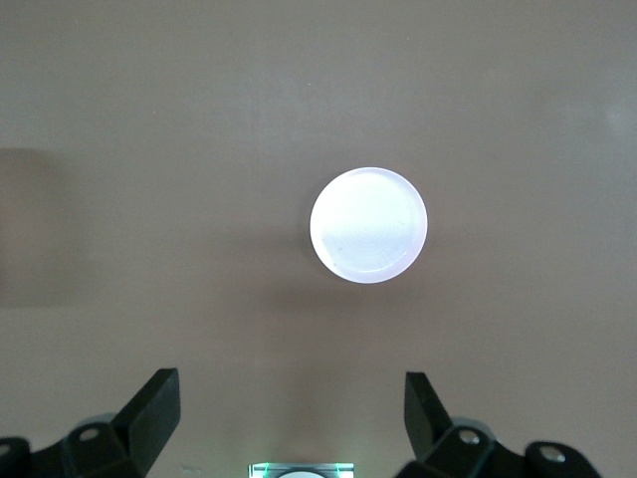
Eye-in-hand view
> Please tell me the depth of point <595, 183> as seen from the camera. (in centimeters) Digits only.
61.7
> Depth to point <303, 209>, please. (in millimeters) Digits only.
619
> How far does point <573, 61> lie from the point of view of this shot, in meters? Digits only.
0.581
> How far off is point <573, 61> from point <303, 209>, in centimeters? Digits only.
47.2
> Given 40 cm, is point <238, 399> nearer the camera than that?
No
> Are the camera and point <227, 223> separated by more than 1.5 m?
No
